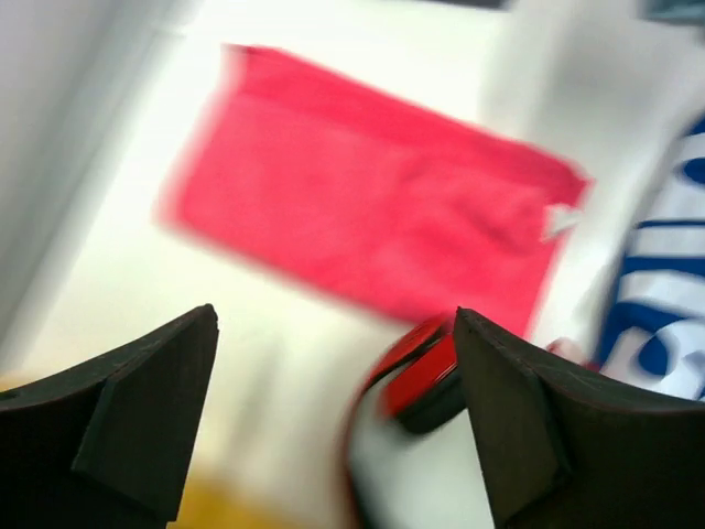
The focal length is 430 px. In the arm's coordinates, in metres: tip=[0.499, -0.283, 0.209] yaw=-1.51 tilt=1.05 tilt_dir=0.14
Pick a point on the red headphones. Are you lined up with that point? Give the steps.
Red headphones: pixel (424, 369)
Spot straight below the gripper: (384, 331)
Error right in the picture ~ 0.029 m
Error up in the picture ~ -0.026 m
Picture right, in the arm's axes = (cos(yaw), sin(yaw)) = (cos(-1.51), sin(-1.51)) = (0.061, -0.998)
Picture up, in the arm's axes = (-sin(yaw), cos(yaw)) = (0.998, 0.061)
Move = error right * picture right + error up * picture up = 0.029 * (0.061, -0.998) + (-0.026) * (0.998, 0.061) = (-0.024, -0.031) m
Target = tip + move = (0.499, -0.283) + (-0.024, -0.031) = (0.475, -0.314) m
Length of the move = sqrt((-0.024)**2 + (-0.031)**2) = 0.039 m
Lined up (within 0.02 m)? 0.039 >= 0.02, so no
